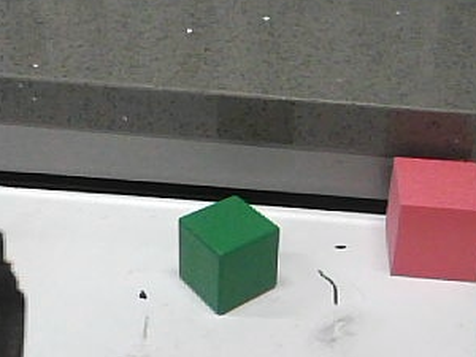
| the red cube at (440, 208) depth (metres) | 0.507 |
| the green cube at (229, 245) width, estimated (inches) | 2.9 |
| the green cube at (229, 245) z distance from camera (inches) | 18.9 |
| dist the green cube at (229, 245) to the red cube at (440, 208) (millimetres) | 140 |
